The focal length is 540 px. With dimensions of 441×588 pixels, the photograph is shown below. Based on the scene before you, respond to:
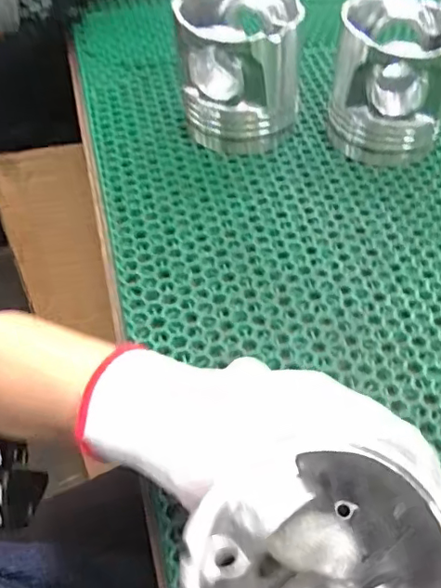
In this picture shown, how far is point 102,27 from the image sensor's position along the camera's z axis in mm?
604

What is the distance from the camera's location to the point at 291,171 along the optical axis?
45.1 centimetres

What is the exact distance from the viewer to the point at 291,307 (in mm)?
353

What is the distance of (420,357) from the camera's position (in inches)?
12.61

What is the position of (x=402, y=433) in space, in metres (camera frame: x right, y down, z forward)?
(0.071, 0.054, 0.196)

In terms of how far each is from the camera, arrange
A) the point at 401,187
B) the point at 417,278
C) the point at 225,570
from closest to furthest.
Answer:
1. the point at 225,570
2. the point at 417,278
3. the point at 401,187

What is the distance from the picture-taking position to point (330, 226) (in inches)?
16.01

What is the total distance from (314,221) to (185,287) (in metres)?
0.114

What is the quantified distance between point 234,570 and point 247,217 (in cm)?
28.5

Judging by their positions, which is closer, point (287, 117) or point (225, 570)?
point (225, 570)

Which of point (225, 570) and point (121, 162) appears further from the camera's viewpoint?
point (121, 162)

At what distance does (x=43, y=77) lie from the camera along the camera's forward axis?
746mm

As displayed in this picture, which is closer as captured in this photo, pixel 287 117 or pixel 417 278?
pixel 417 278

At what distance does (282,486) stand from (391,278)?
0.219 metres

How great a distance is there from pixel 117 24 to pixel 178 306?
0.362 meters

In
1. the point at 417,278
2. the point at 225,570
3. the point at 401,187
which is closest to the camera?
the point at 225,570

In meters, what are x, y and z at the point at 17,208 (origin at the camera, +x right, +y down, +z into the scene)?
(-0.263, -0.103, 0.782)

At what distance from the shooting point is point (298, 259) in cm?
38.4

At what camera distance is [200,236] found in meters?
0.401

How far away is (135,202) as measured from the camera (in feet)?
1.411

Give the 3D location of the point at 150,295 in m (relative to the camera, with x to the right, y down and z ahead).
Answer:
(-0.043, 0.004, 0.362)

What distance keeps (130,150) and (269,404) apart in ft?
1.033

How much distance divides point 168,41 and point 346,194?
0.794 feet
